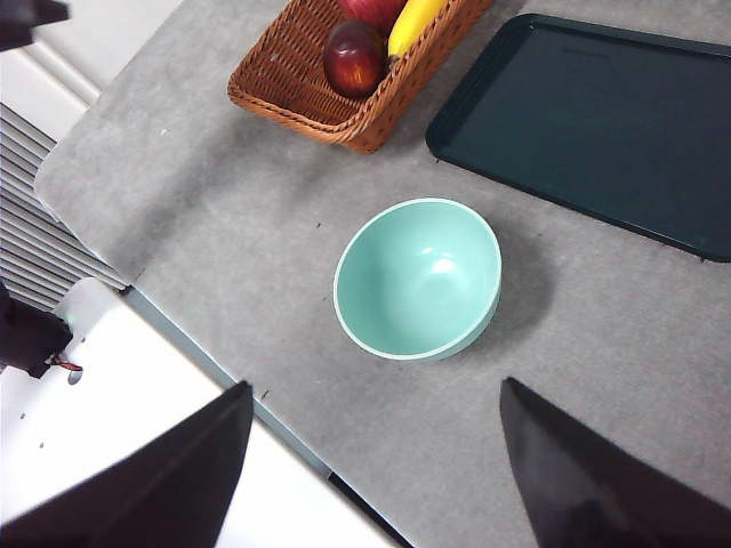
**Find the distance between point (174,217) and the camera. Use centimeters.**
56.3 cm.

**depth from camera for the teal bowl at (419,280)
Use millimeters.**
396 mm.

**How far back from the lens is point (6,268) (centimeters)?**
140.3 cm.

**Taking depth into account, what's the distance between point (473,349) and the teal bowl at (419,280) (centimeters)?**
6.8 cm.

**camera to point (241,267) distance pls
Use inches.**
19.3 in.

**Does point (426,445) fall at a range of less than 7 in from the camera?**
No.

